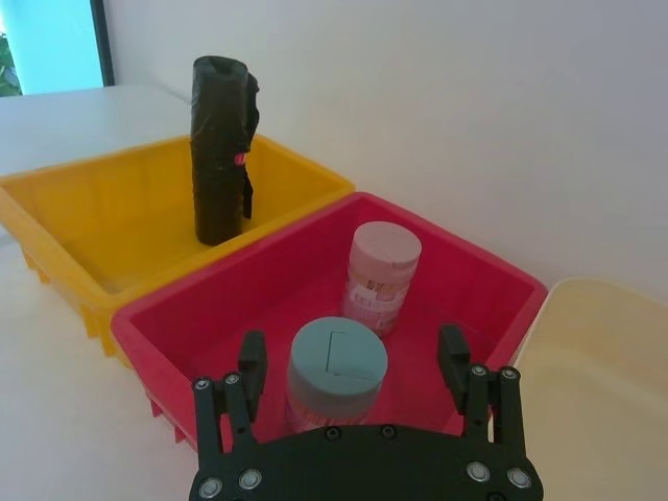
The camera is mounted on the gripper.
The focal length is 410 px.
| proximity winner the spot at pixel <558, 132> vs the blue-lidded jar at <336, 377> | The blue-lidded jar at <336, 377>. |
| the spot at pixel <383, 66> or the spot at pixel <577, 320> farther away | The spot at pixel <383, 66>. |
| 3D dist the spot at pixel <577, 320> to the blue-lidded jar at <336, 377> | 231 mm. |
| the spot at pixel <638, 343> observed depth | 306 mm. |
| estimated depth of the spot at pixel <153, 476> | 225 mm. |
